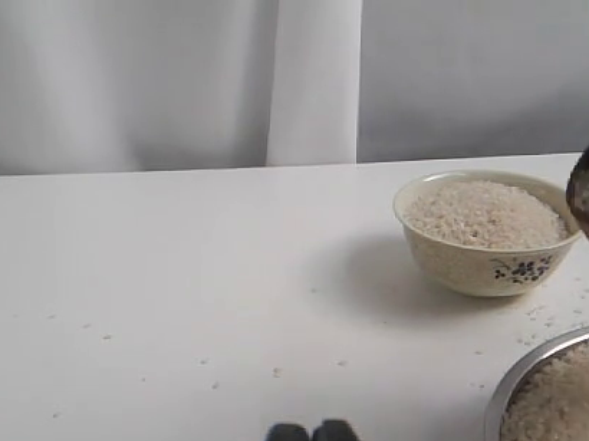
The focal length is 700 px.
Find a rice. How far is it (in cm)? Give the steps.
Position in the image: (483, 214)
Opposite edges: (409, 209), (562, 220)
Size in pixels = √((562 - 409)² + (220 - 209)²) = 153 px
Actual size ≈ 10.3 cm
Depth = focal length × actual size / size in pixels = 700 × 10.3 / 153 = 47.1 cm
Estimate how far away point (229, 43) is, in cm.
62.6
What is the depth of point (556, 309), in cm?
46.6
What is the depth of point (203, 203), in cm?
61.4
